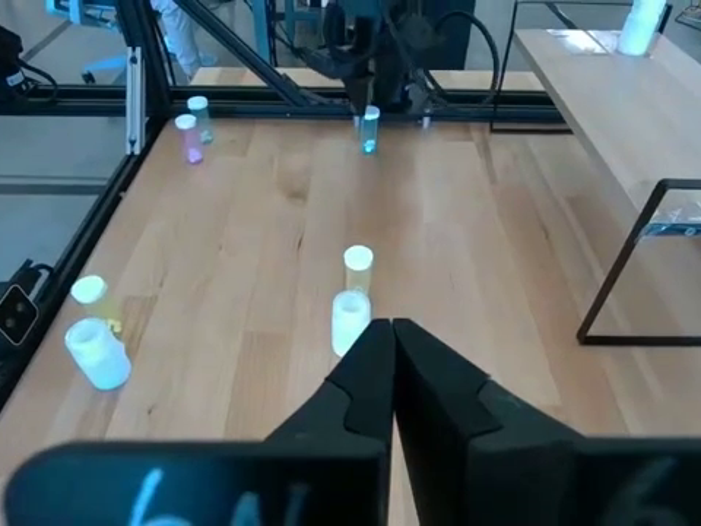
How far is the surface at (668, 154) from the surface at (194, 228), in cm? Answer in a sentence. The distance separating the surface at (668, 154) and the surface at (194, 228) is roughly 49.3 cm.
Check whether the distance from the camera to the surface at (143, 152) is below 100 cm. Yes
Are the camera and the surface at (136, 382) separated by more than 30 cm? Yes
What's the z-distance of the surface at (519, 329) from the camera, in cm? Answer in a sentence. From the lens, the surface at (519, 329) is about 45.4 cm away.
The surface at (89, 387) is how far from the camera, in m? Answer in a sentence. The camera sees the surface at (89, 387) at a depth of 0.407 m.
